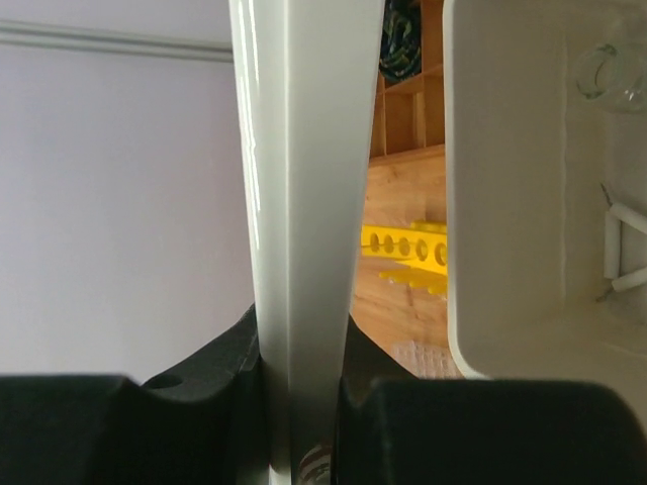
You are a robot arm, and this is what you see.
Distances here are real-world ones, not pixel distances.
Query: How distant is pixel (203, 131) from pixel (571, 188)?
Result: 69.5 cm
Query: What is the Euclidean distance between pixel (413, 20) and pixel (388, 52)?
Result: 4.6 cm
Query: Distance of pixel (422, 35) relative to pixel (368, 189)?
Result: 27.8 cm
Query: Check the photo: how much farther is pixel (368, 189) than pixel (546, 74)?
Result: 39.3 cm
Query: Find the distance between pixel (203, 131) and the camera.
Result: 85.6 cm
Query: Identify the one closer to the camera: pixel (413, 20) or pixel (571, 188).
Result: pixel (571, 188)
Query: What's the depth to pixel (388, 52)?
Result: 51.5 cm
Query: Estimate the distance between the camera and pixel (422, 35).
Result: 48.2 cm
